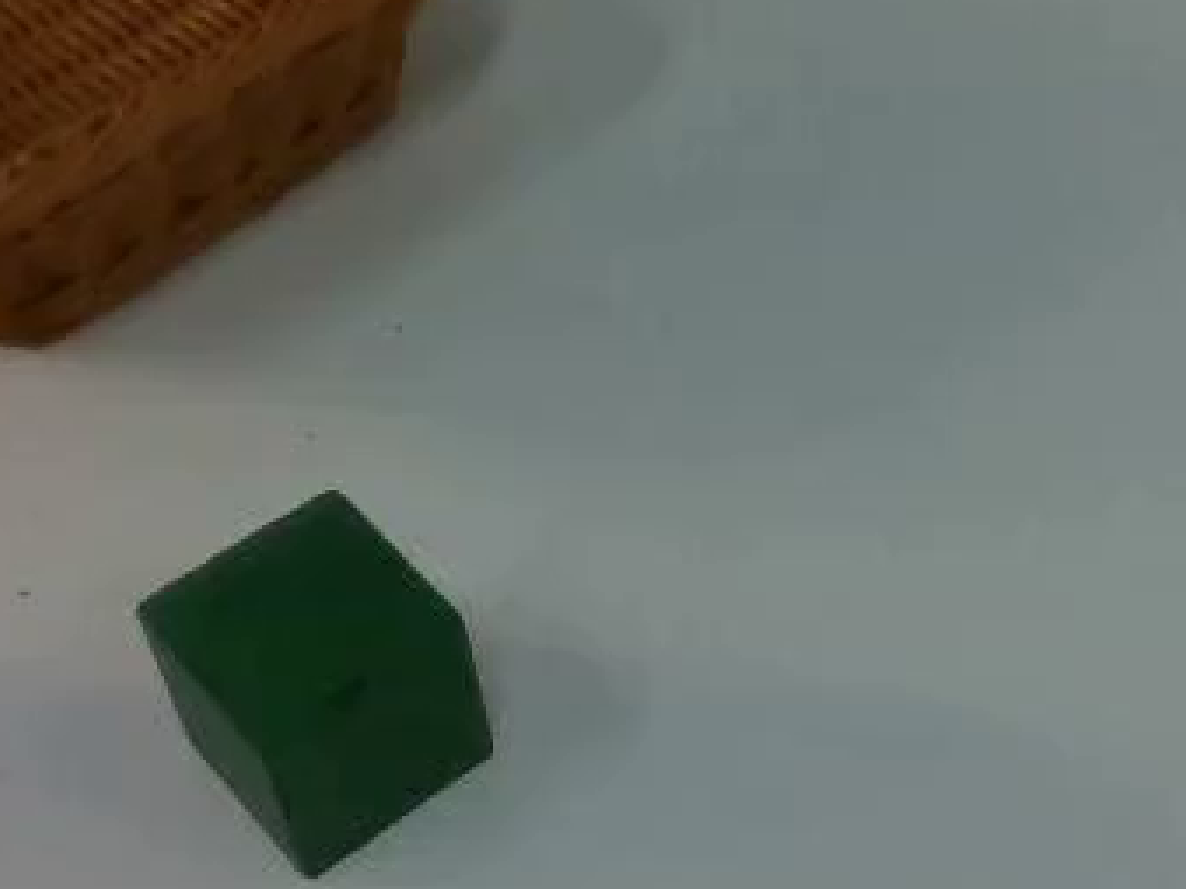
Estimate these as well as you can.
The estimated width of the green cube is 6.1 cm.
The estimated depth of the green cube from the camera is 42.0 cm.
